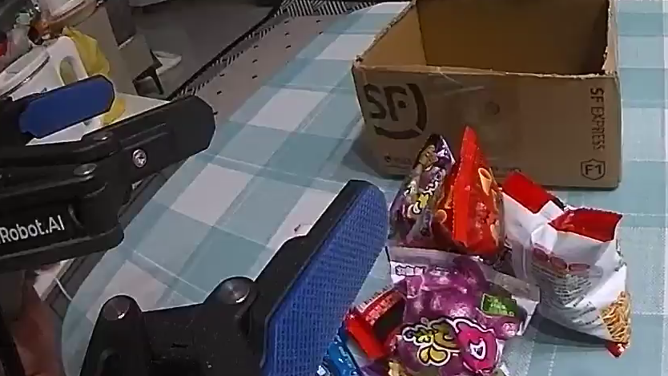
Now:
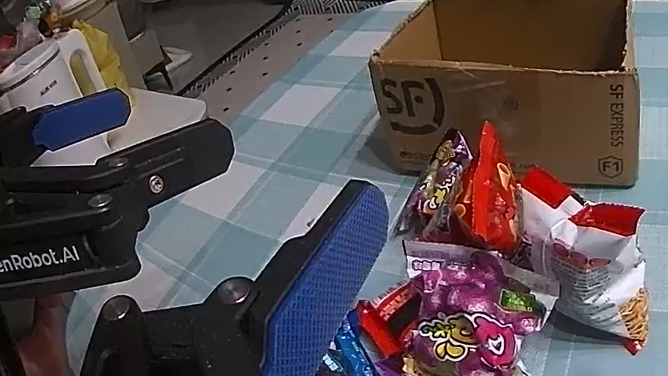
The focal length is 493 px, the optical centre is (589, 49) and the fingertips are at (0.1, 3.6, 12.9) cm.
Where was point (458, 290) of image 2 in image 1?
[440, 295]
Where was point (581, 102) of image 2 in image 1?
[561, 106]
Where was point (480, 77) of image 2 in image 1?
[461, 82]
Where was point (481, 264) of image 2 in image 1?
[463, 269]
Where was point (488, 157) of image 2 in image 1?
[469, 162]
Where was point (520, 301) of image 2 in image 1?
[501, 306]
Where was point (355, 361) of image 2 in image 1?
[342, 365]
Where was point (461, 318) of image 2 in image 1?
[444, 323]
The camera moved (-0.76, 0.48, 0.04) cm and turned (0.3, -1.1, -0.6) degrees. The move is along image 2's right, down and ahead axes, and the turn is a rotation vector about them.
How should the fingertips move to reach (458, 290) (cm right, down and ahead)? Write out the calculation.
Same point in image 1: (440, 295)
Lens distortion: too large to triangulate
Depth by eye ~ 24.6 cm
Right of the camera ~ -7.4 cm
Down from the camera ~ 13.5 cm
Offset = (right, down, depth) - fingertips = (-7.4, 13.5, 24.6) - (0.1, 3.6, 12.9) = (-7.5, 9.9, 11.7) cm
Between the fingers? no
